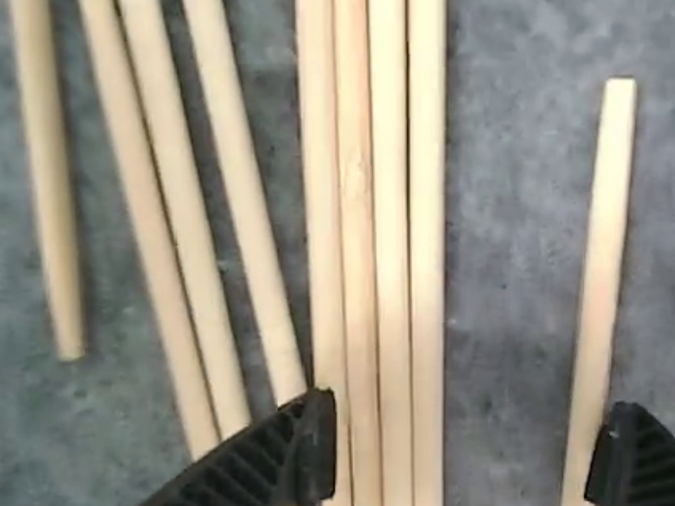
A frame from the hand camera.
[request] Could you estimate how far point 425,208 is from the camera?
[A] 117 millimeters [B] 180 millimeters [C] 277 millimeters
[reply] [A]
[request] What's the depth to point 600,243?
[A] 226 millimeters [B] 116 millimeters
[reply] [B]
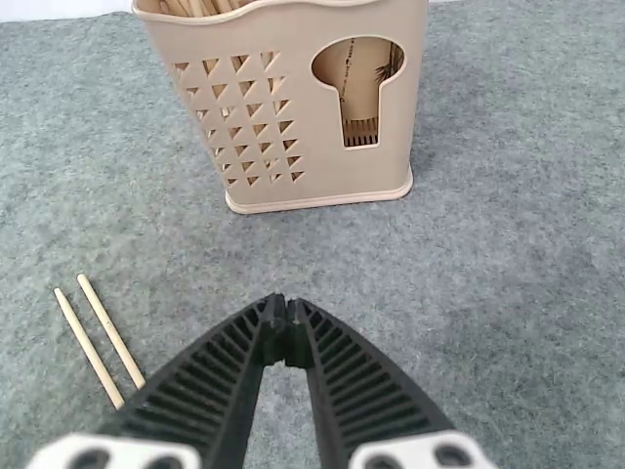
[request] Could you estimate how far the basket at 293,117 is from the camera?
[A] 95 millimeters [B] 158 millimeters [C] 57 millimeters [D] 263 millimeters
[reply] [D]
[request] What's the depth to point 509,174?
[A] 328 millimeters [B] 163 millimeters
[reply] [A]
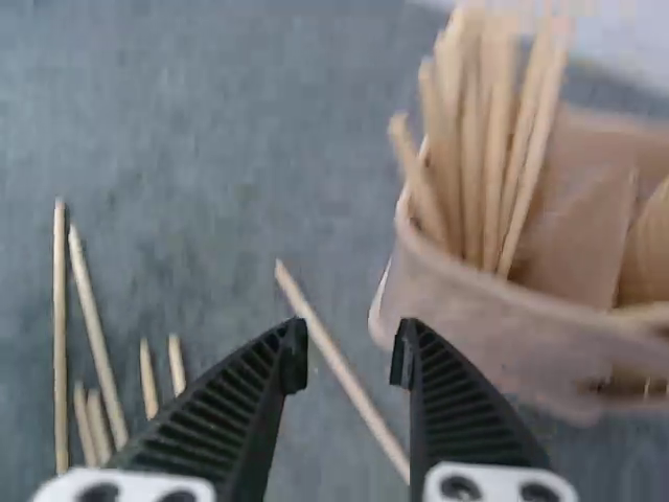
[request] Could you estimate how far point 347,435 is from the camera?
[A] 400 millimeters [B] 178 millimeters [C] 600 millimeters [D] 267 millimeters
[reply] [D]
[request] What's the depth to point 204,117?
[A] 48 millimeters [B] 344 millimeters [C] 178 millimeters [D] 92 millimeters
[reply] [B]
